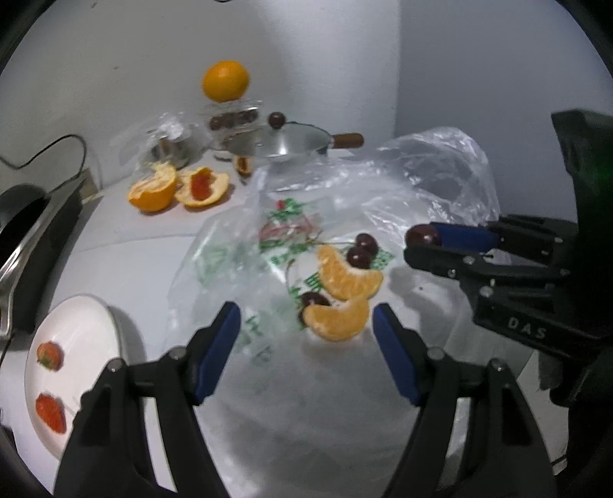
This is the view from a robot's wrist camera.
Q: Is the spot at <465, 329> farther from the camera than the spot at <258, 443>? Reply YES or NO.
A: YES
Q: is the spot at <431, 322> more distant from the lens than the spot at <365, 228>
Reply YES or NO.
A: NO
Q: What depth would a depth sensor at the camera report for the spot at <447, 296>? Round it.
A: 0.20 m
